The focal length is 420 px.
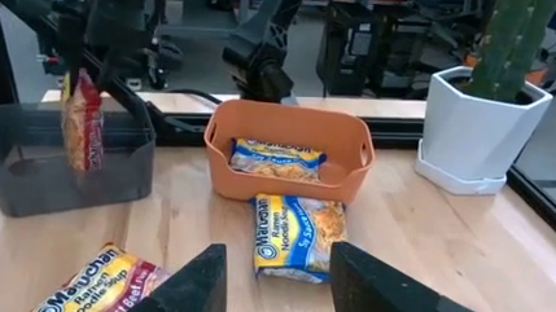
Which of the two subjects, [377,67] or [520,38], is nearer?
[520,38]

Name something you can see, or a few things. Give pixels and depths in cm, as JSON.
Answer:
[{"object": "grey tray", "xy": [66, 165], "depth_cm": 44.0}, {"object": "packet", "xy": [83, 121], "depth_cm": 44.4}]

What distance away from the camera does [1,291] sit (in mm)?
363

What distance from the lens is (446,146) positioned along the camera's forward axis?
58.6 cm

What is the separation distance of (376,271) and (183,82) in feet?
9.282

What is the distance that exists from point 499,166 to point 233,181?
1.164 feet

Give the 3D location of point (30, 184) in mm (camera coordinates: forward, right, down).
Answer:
(432, -272, 30)

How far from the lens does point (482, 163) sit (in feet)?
1.885

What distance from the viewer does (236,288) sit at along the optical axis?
1.342 ft

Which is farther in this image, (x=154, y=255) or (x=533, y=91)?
(x=533, y=91)

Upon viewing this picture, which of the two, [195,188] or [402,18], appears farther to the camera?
[402,18]

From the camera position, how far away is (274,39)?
57.3cm

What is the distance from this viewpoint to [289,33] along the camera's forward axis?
355.8cm

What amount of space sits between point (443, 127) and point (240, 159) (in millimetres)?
272

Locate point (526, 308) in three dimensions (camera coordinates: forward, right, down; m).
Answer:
(0.439, 0.252, 0.156)

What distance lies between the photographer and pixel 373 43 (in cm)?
288.2

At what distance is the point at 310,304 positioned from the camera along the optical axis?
0.404 metres

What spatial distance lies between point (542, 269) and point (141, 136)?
50.6 cm
